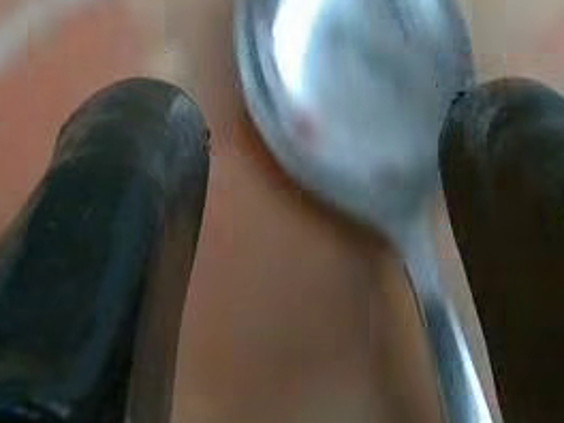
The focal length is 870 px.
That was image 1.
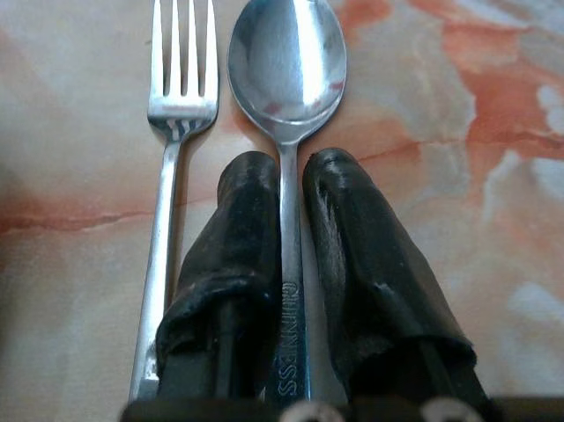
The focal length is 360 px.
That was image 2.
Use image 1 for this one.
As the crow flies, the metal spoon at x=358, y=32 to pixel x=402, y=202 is 0.035 metres.
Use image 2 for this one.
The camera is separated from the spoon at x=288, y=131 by 0.113 metres.
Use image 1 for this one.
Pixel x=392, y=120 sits 0.138 metres from the camera.
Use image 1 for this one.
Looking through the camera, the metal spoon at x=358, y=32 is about 0.147 metres away.
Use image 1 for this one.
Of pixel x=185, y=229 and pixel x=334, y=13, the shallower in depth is pixel x=185, y=229.
